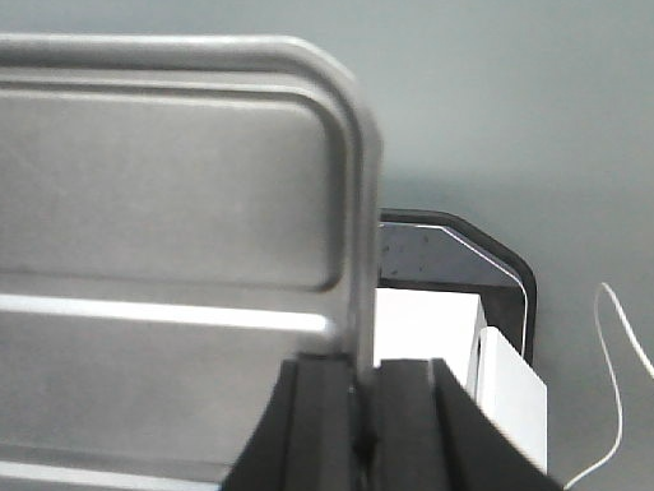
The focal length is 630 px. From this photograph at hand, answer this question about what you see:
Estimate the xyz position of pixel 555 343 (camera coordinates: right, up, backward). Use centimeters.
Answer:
(39.6, -17.0, -108.5)

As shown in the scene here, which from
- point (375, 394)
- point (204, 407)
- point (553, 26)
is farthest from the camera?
point (553, 26)

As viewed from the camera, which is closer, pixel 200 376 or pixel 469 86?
pixel 200 376

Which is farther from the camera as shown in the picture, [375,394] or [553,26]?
[553,26]

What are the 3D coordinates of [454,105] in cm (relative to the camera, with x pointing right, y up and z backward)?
(18.9, 20.8, -92.2)

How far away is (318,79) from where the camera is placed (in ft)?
0.39

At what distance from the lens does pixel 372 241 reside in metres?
0.13

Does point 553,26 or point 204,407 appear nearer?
point 204,407

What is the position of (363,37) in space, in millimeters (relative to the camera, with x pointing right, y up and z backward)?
(59, 330, -995)

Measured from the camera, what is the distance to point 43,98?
0.432 ft

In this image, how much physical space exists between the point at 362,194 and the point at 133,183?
1.83 inches

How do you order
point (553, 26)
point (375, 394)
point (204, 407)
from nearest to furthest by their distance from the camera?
point (375, 394) → point (204, 407) → point (553, 26)

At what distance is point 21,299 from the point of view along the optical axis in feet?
0.48

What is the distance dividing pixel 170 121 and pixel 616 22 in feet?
2.92

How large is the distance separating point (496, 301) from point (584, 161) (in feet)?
0.88

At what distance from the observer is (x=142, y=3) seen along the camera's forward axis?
1.33 meters

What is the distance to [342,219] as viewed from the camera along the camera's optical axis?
5.10 inches

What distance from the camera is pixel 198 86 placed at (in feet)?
0.41

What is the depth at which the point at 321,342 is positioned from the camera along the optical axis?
141 millimetres

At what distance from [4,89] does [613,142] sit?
88.3cm

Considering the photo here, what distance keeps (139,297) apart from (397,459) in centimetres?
6.9

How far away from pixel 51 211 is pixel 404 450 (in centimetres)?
8.7

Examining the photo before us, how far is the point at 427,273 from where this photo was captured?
1.05 m
